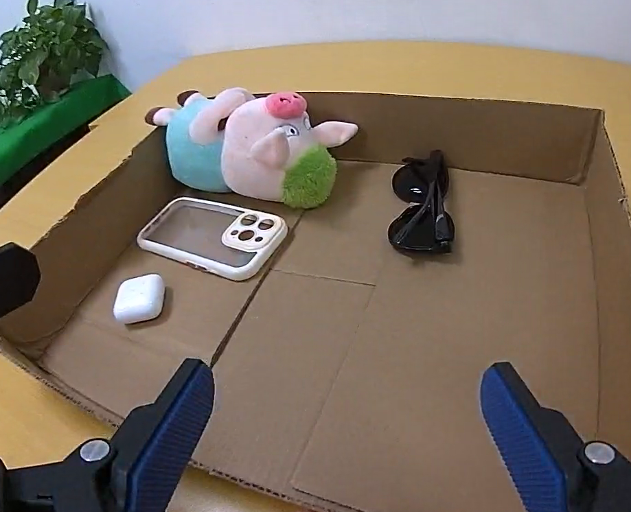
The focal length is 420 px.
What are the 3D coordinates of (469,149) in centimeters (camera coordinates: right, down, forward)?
(14.8, -10.2, 37.8)

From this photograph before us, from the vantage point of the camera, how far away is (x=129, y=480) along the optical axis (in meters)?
0.07

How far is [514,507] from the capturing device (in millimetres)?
174

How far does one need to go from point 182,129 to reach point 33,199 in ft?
1.23

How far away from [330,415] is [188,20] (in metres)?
1.07

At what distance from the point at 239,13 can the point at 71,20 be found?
54.9 cm

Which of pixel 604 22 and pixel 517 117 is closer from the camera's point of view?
pixel 517 117

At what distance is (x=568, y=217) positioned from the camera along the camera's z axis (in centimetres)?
32.1

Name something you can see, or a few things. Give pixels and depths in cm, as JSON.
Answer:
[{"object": "earbud case", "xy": [139, 300], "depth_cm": 31.1}]

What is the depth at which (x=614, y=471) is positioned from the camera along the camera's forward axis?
0.06 metres

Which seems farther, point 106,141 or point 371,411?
point 106,141

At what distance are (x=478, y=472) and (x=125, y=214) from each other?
37.6 centimetres

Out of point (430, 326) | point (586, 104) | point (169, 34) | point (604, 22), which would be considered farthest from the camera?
point (169, 34)

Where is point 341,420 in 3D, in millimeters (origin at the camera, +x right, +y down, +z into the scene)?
(14, 97, 236)

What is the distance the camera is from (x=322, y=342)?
28.0 centimetres

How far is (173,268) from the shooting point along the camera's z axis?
0.36 m

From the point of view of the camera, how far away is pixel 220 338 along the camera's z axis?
29.7 centimetres

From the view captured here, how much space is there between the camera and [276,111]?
0.34m
